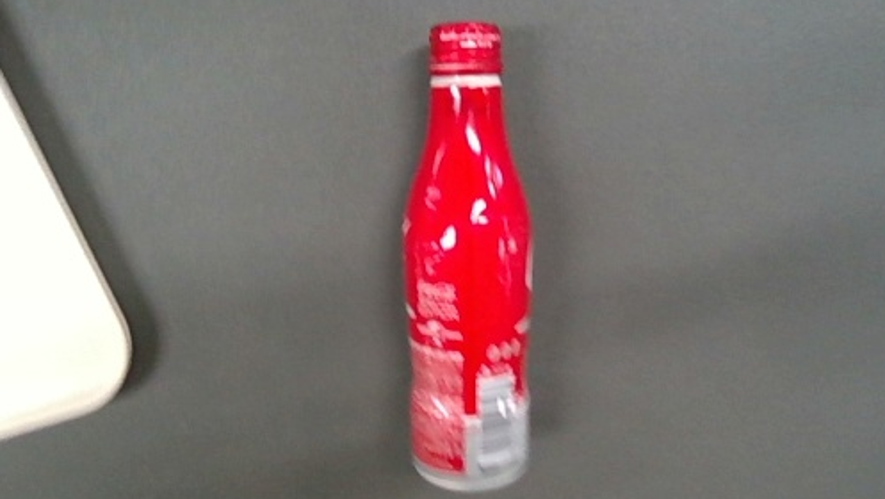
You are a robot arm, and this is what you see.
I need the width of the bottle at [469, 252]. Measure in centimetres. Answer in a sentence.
The real-world width of the bottle at [469, 252] is close to 5.0 centimetres.

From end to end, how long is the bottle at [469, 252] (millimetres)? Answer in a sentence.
Tip to tip, the bottle at [469, 252] measures about 187 millimetres.

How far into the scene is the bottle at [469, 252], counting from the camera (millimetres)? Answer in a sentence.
Relative to the camera, the bottle at [469, 252] sits at a depth of 262 millimetres.

